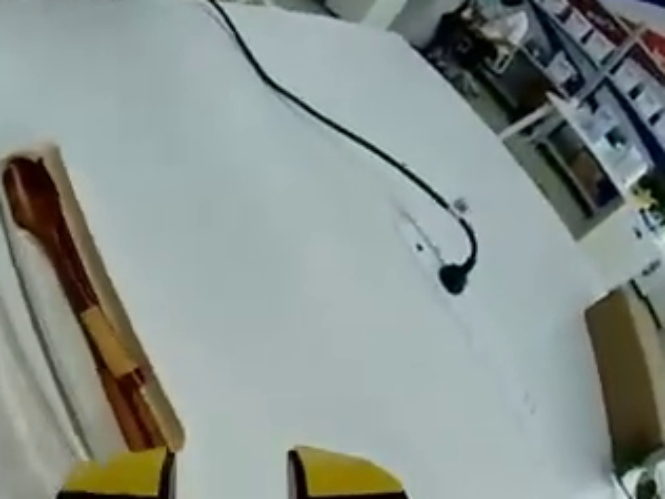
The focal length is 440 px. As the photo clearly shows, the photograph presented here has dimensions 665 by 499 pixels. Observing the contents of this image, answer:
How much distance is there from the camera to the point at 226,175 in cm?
39.0

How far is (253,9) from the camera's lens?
665 millimetres

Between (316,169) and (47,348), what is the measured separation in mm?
329

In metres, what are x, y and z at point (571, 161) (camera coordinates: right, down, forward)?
(2.771, -0.968, 4.486)

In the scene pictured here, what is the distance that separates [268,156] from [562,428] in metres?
0.493

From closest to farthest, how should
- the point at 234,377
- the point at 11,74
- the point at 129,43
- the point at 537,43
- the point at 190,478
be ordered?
the point at 190,478 → the point at 234,377 → the point at 11,74 → the point at 129,43 → the point at 537,43

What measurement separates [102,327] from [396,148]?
48.6 cm

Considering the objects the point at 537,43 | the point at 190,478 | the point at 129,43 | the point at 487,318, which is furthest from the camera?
the point at 537,43

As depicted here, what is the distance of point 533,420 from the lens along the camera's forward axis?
46.0cm

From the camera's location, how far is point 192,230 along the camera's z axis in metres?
0.333

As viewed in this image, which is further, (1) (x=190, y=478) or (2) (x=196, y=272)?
(2) (x=196, y=272)

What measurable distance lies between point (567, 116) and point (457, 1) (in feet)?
6.716

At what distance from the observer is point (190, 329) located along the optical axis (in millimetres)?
286

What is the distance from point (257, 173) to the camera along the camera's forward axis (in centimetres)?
41.6

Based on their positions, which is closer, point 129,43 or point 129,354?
point 129,354

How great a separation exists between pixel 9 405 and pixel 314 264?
26.7cm

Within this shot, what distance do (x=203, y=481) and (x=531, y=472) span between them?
1.200 ft

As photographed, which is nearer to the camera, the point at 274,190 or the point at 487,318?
the point at 274,190

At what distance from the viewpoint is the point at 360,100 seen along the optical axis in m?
0.654

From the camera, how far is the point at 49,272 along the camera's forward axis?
0.236 m

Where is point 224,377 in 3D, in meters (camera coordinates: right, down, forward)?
(-0.069, 0.085, 0.279)

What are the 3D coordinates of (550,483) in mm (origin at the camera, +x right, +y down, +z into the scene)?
(271, 259, 424)

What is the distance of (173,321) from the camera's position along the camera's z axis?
281mm
